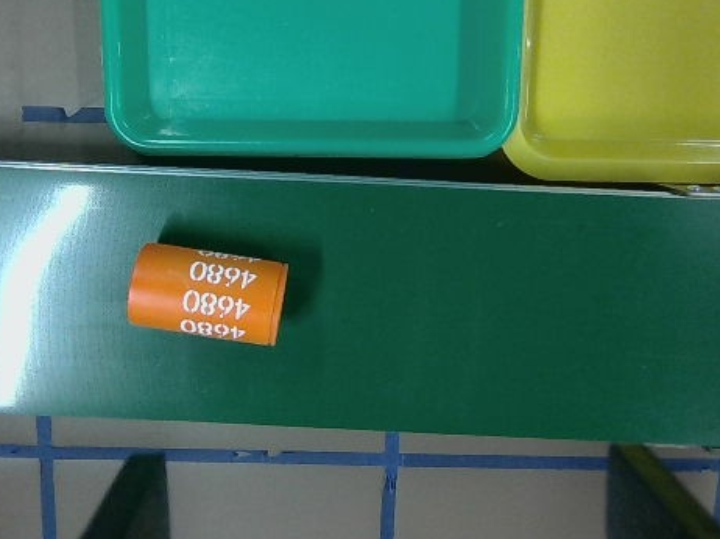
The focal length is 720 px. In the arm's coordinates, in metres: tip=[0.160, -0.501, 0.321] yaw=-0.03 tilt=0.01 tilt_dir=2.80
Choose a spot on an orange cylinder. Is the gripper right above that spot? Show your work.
Orange cylinder: pixel (203, 293)
Where the gripper would land: (355, 257)
Error right in the picture ≈ -0.083 m
Error up in the picture ≈ -0.012 m
Picture right, in the arm's axes = (cos(yaw), sin(yaw)) = (cos(-0.03), sin(-0.03)) = (1.000, -0.030)
Picture up, in the arm's axes = (-sin(yaw), cos(yaw)) = (0.030, 1.000)
Move = error right · picture right + error up · picture up = -0.083 · (1.000, -0.030) + (-0.012) · (0.030, 1.000) = (-0.083, -0.010) m
Goal = tip + move = (0.160, -0.501) + (-0.083, -0.010) = (0.077, -0.511) m
Distance to move = √((-0.083)² + (-0.010)²) = 0.084 m
Lined up (within 0.02 m)? 0.084 ≥ 0.02, so no
